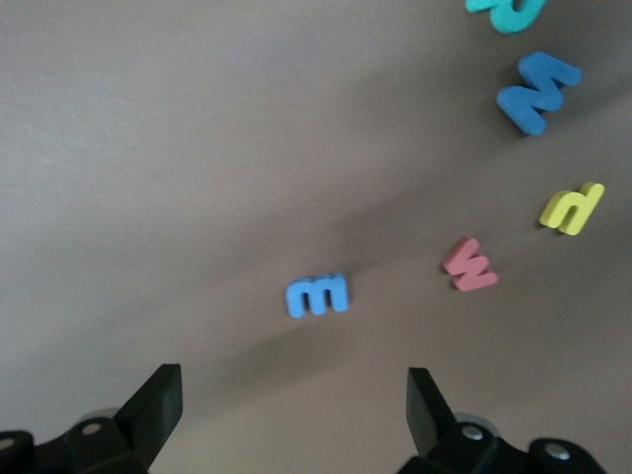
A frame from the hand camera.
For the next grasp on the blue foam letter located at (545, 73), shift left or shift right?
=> right
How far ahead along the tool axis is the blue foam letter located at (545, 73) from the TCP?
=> 5.4 cm
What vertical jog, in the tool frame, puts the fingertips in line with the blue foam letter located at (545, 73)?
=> 14.9 cm up
